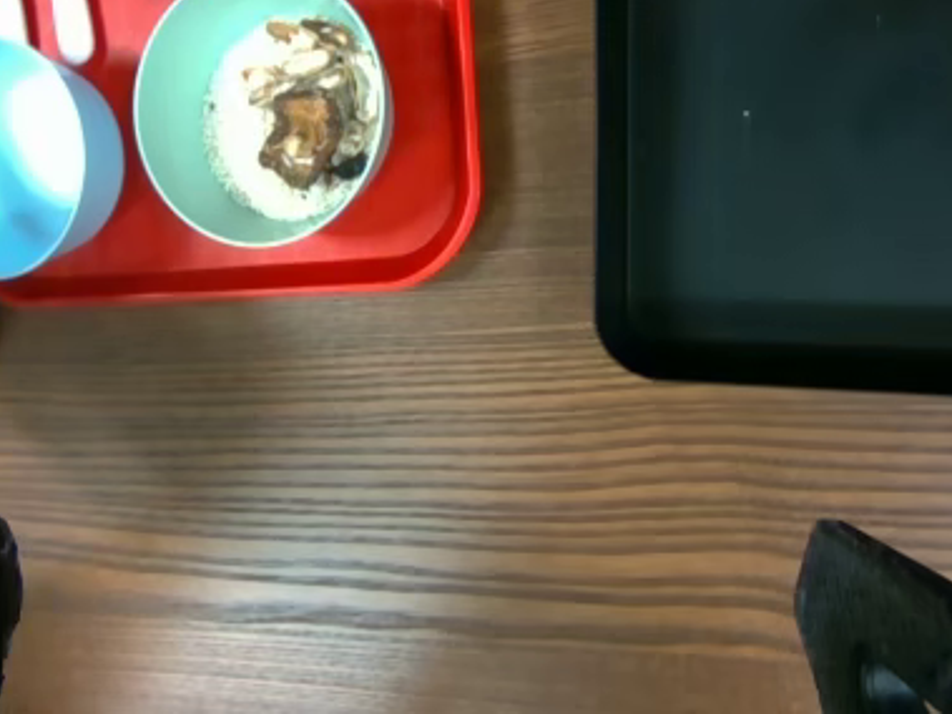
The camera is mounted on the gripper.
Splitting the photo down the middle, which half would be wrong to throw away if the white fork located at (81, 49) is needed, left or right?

Left.

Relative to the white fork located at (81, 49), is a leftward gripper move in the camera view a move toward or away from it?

Toward.

